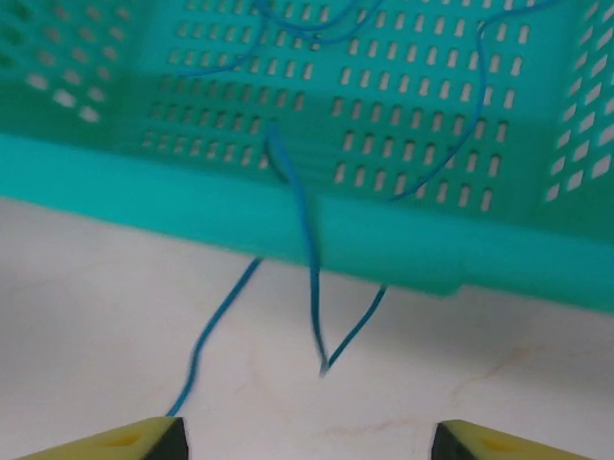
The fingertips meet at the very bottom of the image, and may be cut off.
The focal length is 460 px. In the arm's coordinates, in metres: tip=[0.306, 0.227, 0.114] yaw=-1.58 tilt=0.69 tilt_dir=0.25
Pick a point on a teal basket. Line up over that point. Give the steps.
Teal basket: at (66, 110)
Where the gripper would land: (356, 405)
Error right in the image: about -0.122 m
Error up in the image: about 0.126 m
Image right, in the arm's axes = (cos(yaw), sin(yaw)) = (cos(-1.58), sin(-1.58)) = (-0.009, -1.000)
Image up, in the arm's axes = (-sin(yaw), cos(yaw)) = (1.000, -0.009)
Move = error right * image right + error up * image up = -0.122 * (-0.009, -1.000) + 0.126 * (1.000, -0.009) = (0.127, 0.121) m
Target = tip + move = (0.306, 0.227) + (0.127, 0.121) = (0.433, 0.348) m
Length of the move = sqrt(0.127^2 + 0.121^2) = 0.175 m
Lined up already (within 0.02 m)? 0.175 >= 0.02, so no
